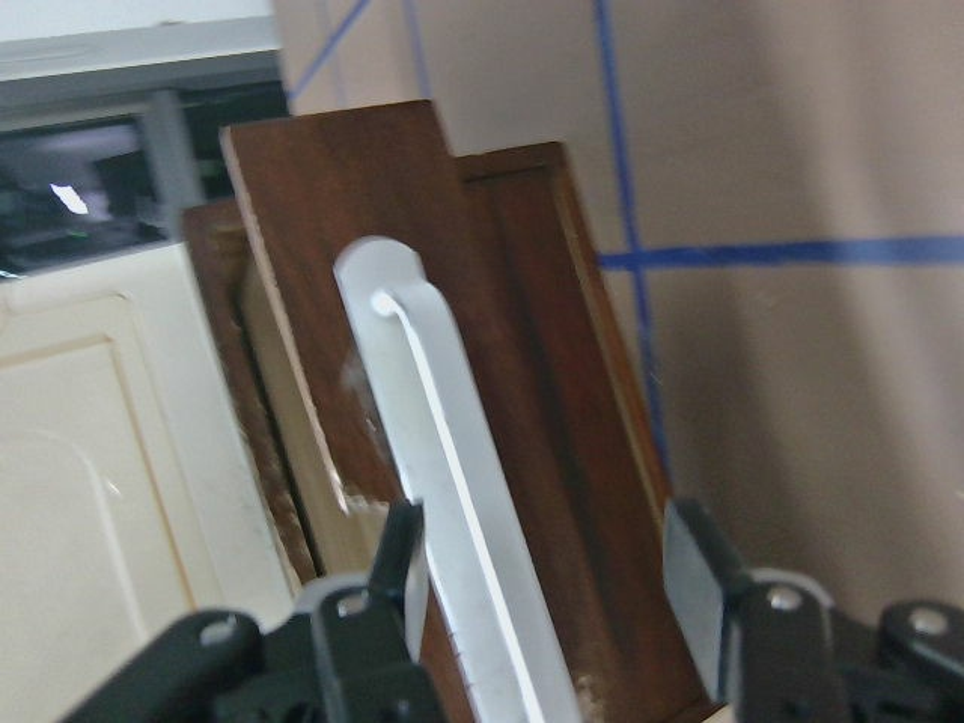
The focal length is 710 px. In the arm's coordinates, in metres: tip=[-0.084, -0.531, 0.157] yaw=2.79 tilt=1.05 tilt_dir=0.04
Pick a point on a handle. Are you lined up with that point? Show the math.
Handle: at (451, 496)
Going straight down, the gripper lands at: (952, 340)
Error right in the picture ≈ -0.064 m
Error up in the picture ≈ -0.041 m
Picture right, in the arm's axes = (cos(yaw), sin(yaw)) = (cos(2.79), sin(2.79)) = (-0.939, 0.344)
Picture up, in the arm's axes = (-sin(yaw), cos(yaw)) = (-0.344, -0.939)
Move = error right × picture right + error up × picture up = -0.064 × (-0.939, 0.344) + (-0.041) × (-0.344, -0.939) = (0.074, 0.016) m
Target = tip + move = (-0.084, -0.531) + (0.074, 0.016) = (-0.010, -0.515) m
Length of the move = √(0.074² + 0.016²) = 0.076 m
Lined up (within 0.02 m)? 0.076 ≥ 0.02, so no
